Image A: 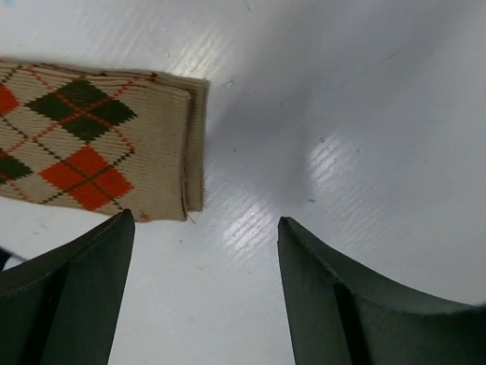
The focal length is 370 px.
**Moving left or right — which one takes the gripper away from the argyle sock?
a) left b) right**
b) right

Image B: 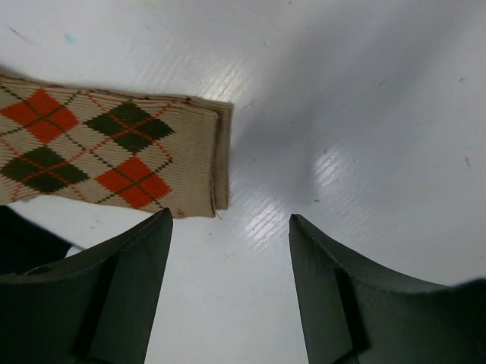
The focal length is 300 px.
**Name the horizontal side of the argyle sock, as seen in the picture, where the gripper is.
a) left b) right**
b) right

